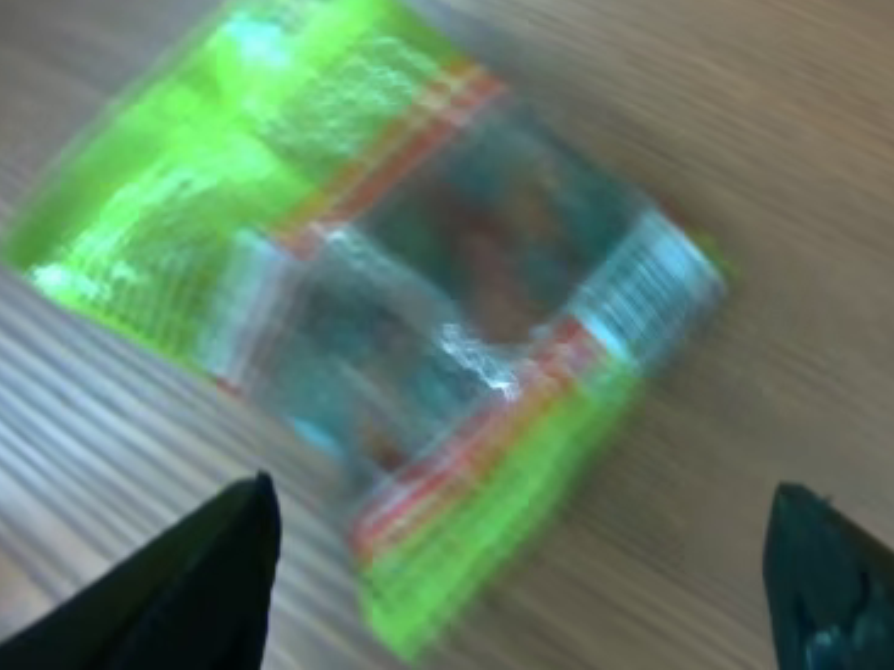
The gripper must shift which way to line up with the barcode at <651, 291>, left or right?
right

Measured only along the gripper's pointing direction, how far away from the fingertips is the barcode at <651, 291>?
11.2 centimeters

